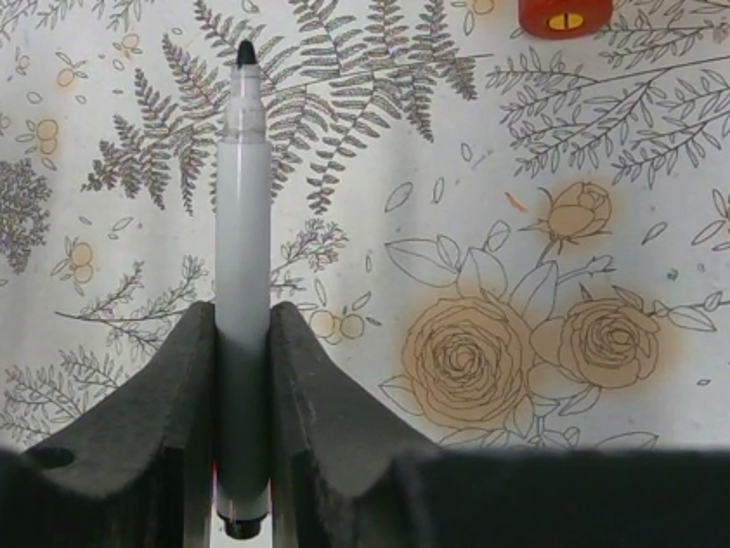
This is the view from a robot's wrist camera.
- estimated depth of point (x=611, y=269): 0.237 metres.
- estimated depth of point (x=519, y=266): 0.243 metres.
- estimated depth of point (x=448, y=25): 0.260 metres.
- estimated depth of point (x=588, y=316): 0.236 metres.
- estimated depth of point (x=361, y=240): 0.258 metres.
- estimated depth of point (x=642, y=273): 0.234 metres.
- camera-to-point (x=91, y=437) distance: 0.079 metres.
